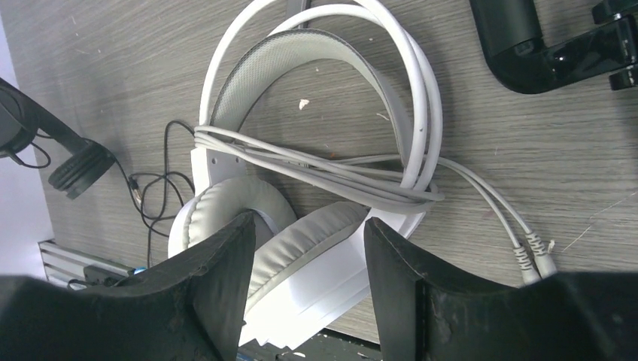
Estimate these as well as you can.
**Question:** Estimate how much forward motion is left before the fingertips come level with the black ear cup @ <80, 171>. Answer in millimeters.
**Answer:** 151

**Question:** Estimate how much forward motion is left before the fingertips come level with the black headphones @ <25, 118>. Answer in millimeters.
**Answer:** 152

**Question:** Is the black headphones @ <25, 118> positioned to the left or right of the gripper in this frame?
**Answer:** left

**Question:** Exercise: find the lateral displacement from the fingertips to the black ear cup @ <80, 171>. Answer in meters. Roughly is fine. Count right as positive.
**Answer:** -0.25

